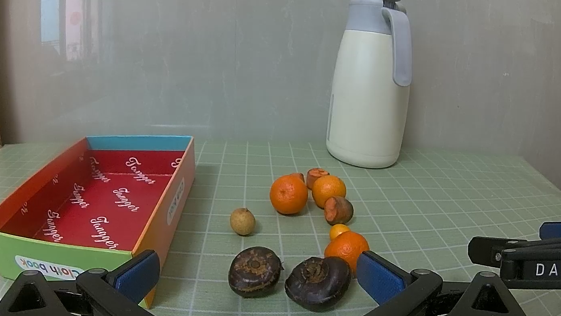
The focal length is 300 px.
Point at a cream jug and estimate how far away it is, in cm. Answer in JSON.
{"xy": [368, 84], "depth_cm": 39.6}
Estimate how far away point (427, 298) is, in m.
0.076
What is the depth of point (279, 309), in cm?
21.3
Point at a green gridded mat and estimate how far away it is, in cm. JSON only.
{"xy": [440, 197], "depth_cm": 37.3}
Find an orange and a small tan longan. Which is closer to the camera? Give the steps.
Orange: at (346, 249), depth ≈ 23.1 cm
Small tan longan: at (242, 222), depth ≈ 28.5 cm
Comparison: 23.1 < 28.5
Closer: orange
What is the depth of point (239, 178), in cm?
40.6
